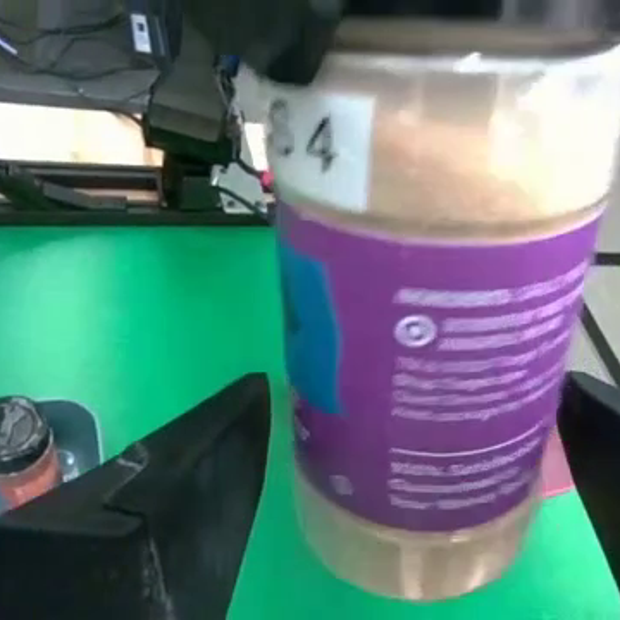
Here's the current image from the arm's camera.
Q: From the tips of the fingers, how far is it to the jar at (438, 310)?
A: 4.5 centimeters.
